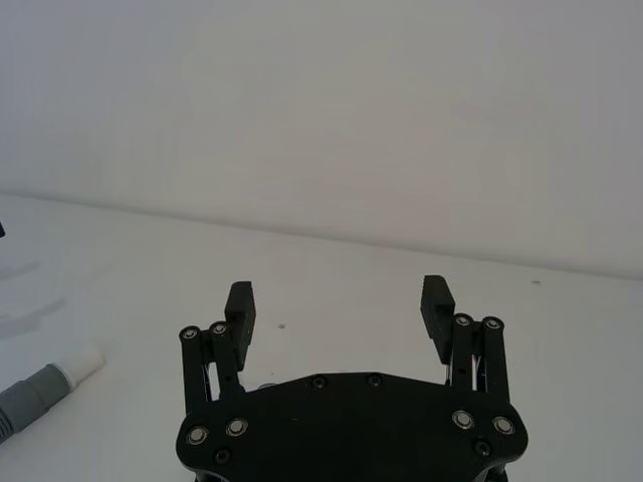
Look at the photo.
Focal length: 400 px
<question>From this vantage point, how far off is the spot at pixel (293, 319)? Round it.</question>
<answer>about 0.37 meters</answer>
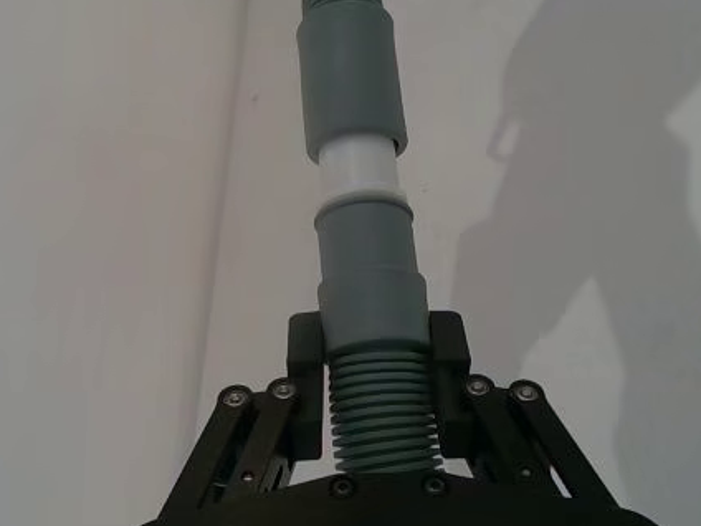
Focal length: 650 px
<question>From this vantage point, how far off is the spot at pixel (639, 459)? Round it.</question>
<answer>about 0.23 meters</answer>
